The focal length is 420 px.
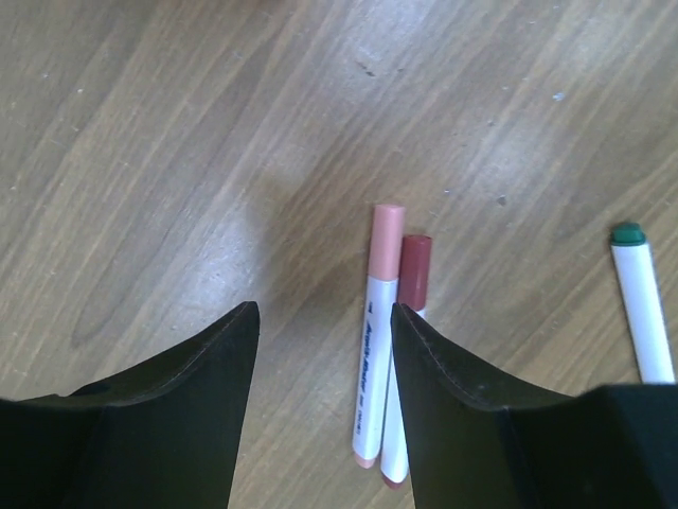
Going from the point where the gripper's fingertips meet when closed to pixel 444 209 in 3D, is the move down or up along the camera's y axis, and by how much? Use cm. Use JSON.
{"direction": "up", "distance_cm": 4.0}

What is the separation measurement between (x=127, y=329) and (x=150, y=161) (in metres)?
0.075

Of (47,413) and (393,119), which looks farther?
(393,119)

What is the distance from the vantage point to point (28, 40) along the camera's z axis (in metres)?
0.153

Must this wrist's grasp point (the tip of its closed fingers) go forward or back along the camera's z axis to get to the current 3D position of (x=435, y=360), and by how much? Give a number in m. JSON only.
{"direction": "back", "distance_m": 0.058}

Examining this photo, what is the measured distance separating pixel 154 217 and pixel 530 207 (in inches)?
6.24

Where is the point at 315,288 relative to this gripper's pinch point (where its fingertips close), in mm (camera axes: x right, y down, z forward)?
(-5, -6, 33)

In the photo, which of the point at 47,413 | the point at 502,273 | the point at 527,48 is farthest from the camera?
the point at 502,273

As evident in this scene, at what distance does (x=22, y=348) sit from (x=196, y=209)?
0.104 meters

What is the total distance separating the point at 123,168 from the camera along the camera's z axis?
0.166 meters

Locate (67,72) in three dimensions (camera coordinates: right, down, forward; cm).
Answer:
(-10.5, -7.1, 15.6)

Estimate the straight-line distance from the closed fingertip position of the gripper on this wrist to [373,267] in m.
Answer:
0.035

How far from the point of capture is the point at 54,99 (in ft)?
0.520

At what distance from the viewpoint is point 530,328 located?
191 millimetres

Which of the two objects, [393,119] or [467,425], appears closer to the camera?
[467,425]

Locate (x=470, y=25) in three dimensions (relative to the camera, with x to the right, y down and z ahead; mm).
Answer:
(50, -89, 158)

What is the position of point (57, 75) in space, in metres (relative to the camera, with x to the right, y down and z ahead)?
(-0.108, -0.070, 0.157)

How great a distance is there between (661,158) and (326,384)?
0.576 ft

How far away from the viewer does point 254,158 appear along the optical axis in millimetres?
167

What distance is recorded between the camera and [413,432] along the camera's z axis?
0.106 meters

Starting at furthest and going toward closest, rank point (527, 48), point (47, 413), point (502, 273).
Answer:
point (502, 273)
point (527, 48)
point (47, 413)

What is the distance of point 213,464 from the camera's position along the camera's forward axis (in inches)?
3.84

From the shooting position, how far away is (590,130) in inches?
6.66

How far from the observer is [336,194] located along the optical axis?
0.564 ft

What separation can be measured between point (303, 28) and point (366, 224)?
79mm

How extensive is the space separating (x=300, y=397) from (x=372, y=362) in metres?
0.041

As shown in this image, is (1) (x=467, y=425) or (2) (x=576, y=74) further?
(2) (x=576, y=74)
